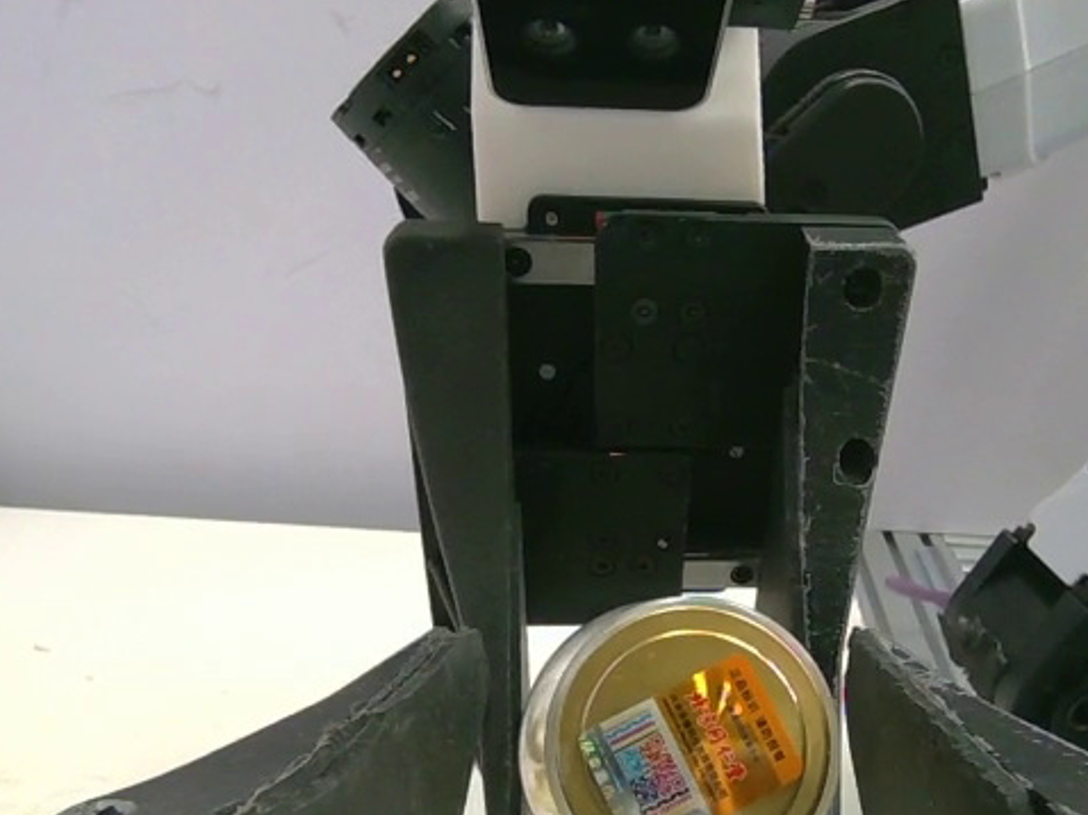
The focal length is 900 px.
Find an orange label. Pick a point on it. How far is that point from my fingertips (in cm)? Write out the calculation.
Where the fingertips would meet: at (659, 650), depth ≈ 14.9 cm
Orange label: at (720, 713), depth ≈ 11.8 cm
Forward = object depth - fingertip depth = 11.8 - 14.9 = -3.1 cm
Right of the fingertips ≈ 0.8 cm
Down from the fingertips ≈ 0.5 cm
Distance = √(forward² + right² + down²) = √((-3.1)² + 0.8² + 0.5²) = 3.2 cm
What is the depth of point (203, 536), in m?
0.635
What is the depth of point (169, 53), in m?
0.552
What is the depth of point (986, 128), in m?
0.242
